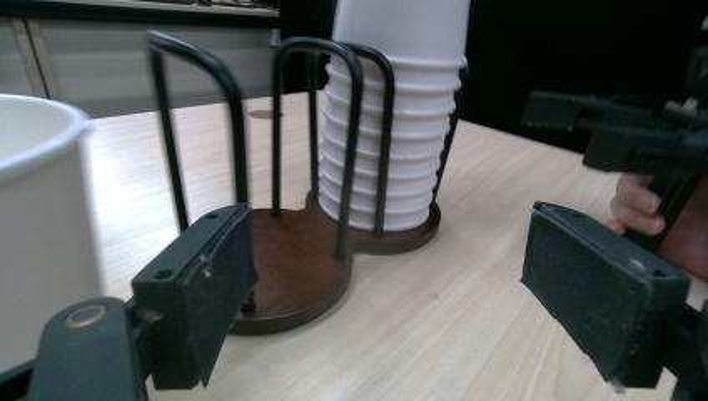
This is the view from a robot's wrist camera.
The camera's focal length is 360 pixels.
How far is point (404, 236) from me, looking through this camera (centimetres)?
25.1cm.
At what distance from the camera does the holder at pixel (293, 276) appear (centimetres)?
It's about 20.3cm away.
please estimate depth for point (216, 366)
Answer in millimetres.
Maybe 163mm.
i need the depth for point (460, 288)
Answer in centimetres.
It's about 22.6cm away.
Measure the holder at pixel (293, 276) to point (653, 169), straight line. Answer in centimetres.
I get 20.4cm.
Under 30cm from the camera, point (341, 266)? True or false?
True.
